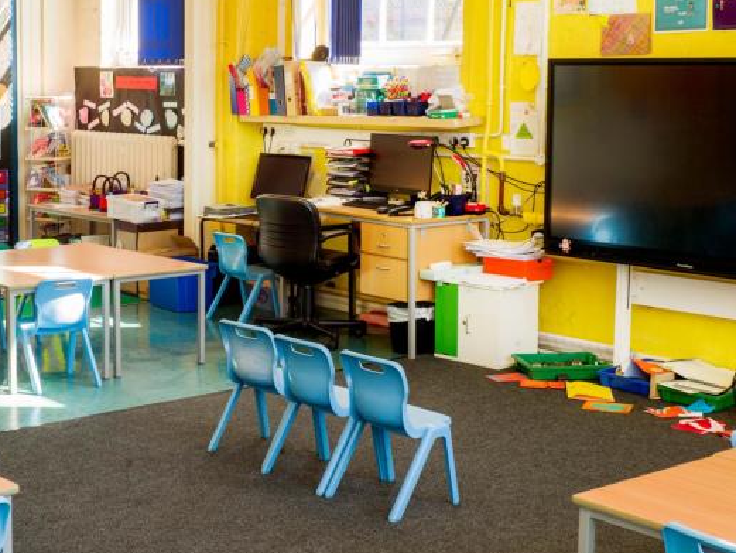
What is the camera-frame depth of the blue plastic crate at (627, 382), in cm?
744.9
